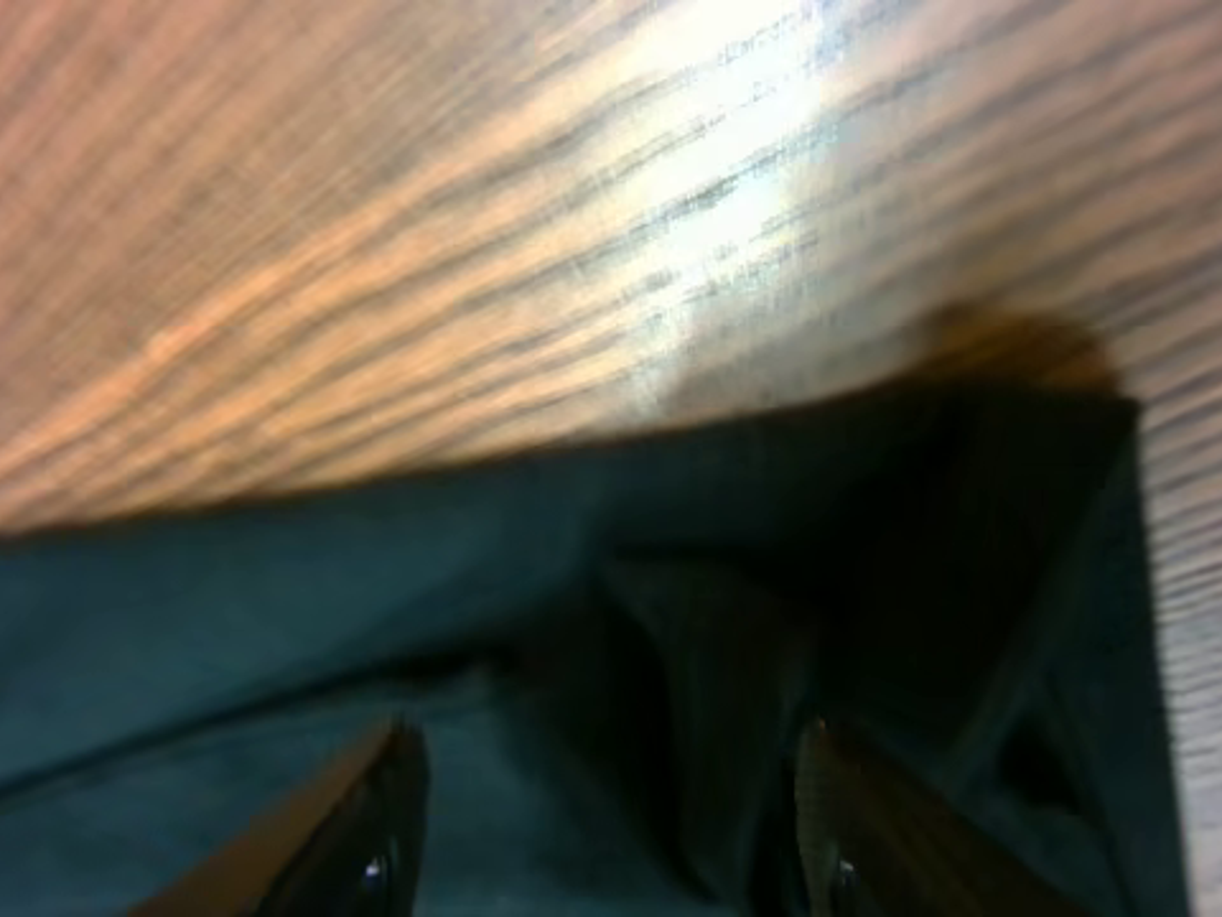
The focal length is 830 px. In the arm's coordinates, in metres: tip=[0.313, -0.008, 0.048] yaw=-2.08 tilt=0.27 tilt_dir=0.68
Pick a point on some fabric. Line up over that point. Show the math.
Fabric: at (856, 561)
Spot straight below the gripper: (688, 558)
Error right in the picture ≈ 0.028 m
Error up in the picture ≈ 0.003 m
Picture right, in the arm's axes = (cos(yaw), sin(yaw)) = (cos(-2.08), sin(-2.08)) = (-0.487, -0.873)
Picture up, in the arm's axes = (-sin(yaw), cos(yaw)) = (0.873, -0.487)
Move = error right × picture right + error up × picture up = 0.028 × (-0.487, -0.873) + 0.003 × (0.873, -0.487) = (-0.011, -0.026) m
Goal = tip + move = (0.313, -0.008) + (-0.011, -0.026) = (0.302, -0.034) m
Length of the move = √((-0.011)² + (-0.026)²) = 0.028 m
Already lined up (within 0.02 m)? 0.028 ≥ 0.02, so no
